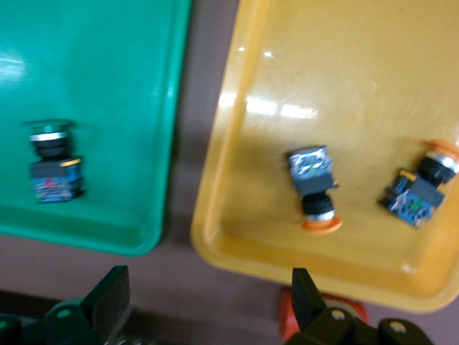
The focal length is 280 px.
To face the yellow tray located at (354, 77) head-on, the arm should shift in its camera frame up.
To line up with the yellow tray located at (354, 77), the gripper must shift right.
Along the gripper's pointing direction, the yellow tray located at (354, 77) lies ahead of the fingertips by 11 centimetres.
